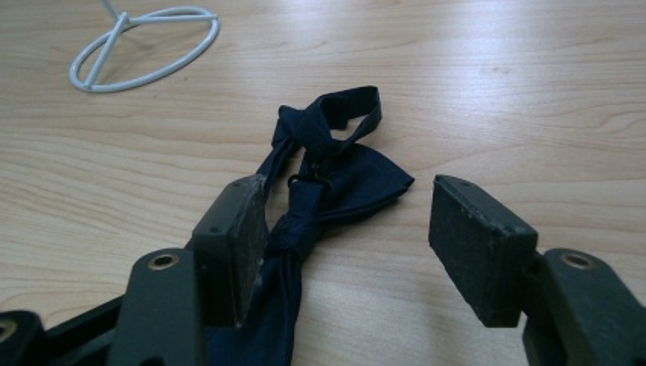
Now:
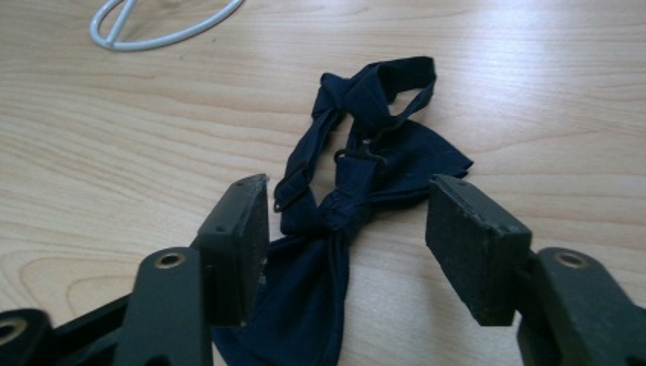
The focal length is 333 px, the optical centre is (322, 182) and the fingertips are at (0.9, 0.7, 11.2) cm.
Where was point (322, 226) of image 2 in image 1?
[273, 245]
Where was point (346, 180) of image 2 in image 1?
[297, 203]
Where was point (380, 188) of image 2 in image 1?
[328, 207]
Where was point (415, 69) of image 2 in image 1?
[361, 97]
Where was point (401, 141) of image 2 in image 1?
[348, 163]
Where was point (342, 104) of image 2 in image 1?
[295, 133]
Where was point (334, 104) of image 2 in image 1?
[290, 133]
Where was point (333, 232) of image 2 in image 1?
[284, 250]
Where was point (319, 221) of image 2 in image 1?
[270, 241]
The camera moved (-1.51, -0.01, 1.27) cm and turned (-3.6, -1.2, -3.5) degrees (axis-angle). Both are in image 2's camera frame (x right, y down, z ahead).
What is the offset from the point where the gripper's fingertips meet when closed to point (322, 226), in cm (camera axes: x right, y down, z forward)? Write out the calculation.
In image 1: (273, 245)
Lens distortion: small
Corrected for the turn = (273, 245) rotated by (3.6, 1.2, 3.5) degrees = (277, 221)
Parallax in x = 277 - 322 = -45 px
Pixels from centre = 277 - 322 = -45 px
Depth = (focal length × move right - pixels from centre × move ahead) / parallax = (333 × (-1.51) - (-45) × 1.27) / (-45) = (-502.83 - (-57.15)) / (-45) = -445.68 / (-45) = 9.9 cm
Right of the camera = (x - centre x) × depth / focal length = (322 - 322) × 9.9 / 333 = 0.0 cm
Down from the camera = (y - centre y) × depth / focal length = (226 - 182) × 9.9 / 333 = 1.3 cm
From the fingertips = (right, down, depth) - fingertips = (0.0, 1.3, 9.9) - (0.9, 0.7, 11.2) = (-0.9, 0.6, -1.3) cm
If I closed now, would that point be between the fingertips? yes
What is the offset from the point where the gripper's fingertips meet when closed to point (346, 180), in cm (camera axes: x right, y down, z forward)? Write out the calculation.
In image 1: (297, 203)
Lens distortion: small
Corrected for the turn = (297, 203) rotated by (3.6, 1.2, 3.5) degrees = (303, 181)
Parallax in x = 303 - 346 = -43 px
Pixels from centre = 303 - 322 = -19 px
Depth = (focal length × move right - pixels from centre × move ahead) / parallax = (333 × (-1.51) - (-19) × 1.27) / (-43) = (-502.83 - (-24.13)) / (-43) = -478.7 / (-43) = 11.1 cm
Right of the camera = (x - centre x) × depth / focal length = (346 - 322) × 11.1 / 333 = 0.8 cm
Down from the camera = (y - centre y) × depth / focal length = (180 - 182) × 11.1 / 333 = -0.1 cm
From the fingertips = (right, down, depth) - fingertips = (0.8, -0.1, 11.1) - (0.9, 0.7, 11.2) = (-0.1, -0.8, -0.1) cm
If I closed now, would that point be between the fingertips? yes
